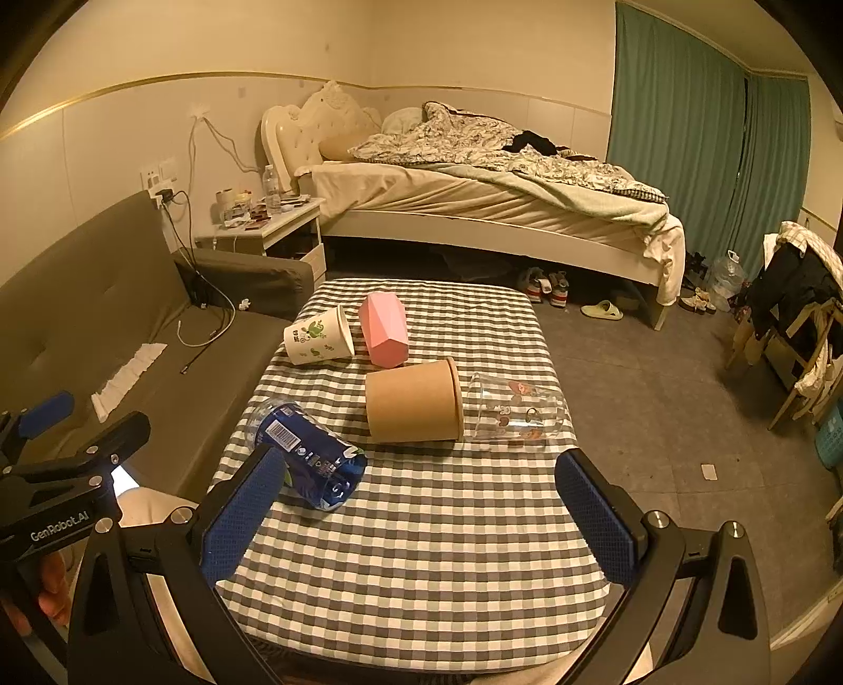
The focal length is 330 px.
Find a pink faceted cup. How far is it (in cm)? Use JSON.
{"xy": [384, 330], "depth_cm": 40.1}
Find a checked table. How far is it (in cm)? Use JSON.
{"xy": [421, 526], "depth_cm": 26.5}
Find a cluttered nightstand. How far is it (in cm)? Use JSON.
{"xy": [275, 226], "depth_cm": 103.8}
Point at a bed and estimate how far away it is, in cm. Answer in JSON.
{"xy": [474, 211], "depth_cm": 131.8}
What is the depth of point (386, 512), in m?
0.274
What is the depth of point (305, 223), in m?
1.272
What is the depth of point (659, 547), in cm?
5.2
